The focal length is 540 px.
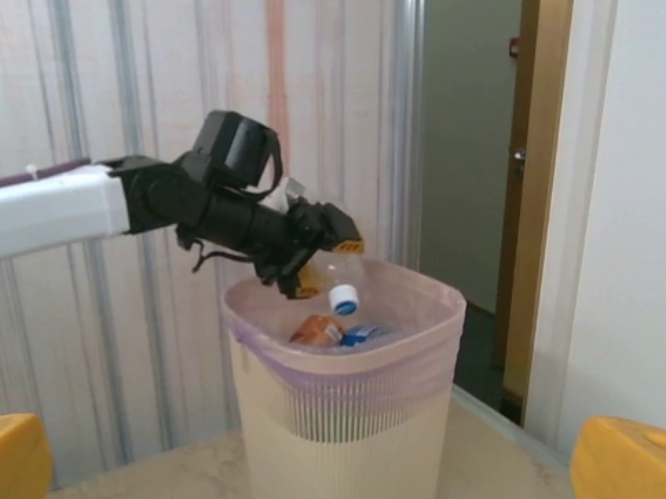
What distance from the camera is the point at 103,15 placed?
0.680m

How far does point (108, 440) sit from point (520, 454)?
638mm

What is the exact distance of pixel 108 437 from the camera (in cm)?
84.0

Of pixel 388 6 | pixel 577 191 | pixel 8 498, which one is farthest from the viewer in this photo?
pixel 388 6

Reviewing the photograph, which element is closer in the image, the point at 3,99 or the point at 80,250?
the point at 3,99

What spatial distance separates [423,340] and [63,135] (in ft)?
1.724

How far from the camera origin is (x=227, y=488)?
0.751 metres

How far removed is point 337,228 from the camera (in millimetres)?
581

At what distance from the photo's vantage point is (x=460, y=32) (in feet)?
8.682

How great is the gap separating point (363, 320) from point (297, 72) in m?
0.400

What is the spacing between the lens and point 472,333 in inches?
112.98

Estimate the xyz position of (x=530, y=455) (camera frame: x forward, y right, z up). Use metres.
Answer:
(0.822, 0.294, -0.308)

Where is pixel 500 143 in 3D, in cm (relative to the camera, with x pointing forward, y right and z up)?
(256.4, 77.8, 49.5)

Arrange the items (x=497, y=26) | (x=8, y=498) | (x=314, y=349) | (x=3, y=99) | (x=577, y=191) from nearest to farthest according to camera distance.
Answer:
(x=8, y=498), (x=314, y=349), (x=3, y=99), (x=577, y=191), (x=497, y=26)

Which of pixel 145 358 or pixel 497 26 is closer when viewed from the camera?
pixel 145 358

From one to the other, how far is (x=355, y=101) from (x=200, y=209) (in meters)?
0.499

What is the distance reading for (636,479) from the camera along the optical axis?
0.079 metres

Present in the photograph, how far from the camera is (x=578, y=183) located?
31.26 inches

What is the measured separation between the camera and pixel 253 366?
578 millimetres

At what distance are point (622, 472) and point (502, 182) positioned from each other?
2.644 m

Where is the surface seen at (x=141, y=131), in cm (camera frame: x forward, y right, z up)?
(74.4, -26.9, 16.6)

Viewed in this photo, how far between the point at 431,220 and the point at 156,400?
2.481m

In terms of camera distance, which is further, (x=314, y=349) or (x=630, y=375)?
(x=630, y=375)
